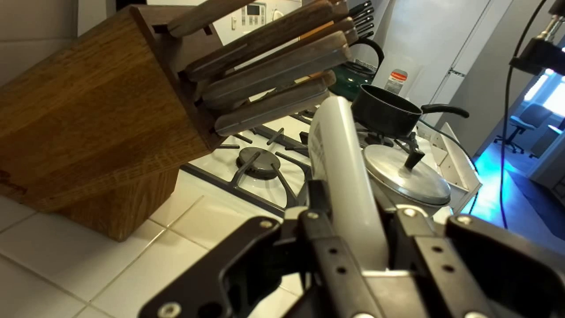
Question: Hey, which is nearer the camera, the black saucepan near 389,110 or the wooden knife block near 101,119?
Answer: wooden knife block

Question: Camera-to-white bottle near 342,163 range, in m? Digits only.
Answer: 0.158

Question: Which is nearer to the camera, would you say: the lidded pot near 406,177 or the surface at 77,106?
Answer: surface at 77,106

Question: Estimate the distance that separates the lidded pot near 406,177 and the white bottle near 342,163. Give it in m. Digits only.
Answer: 0.391

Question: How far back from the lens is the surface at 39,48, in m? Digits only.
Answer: 0.407

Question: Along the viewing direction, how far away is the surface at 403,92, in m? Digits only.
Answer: 1.024

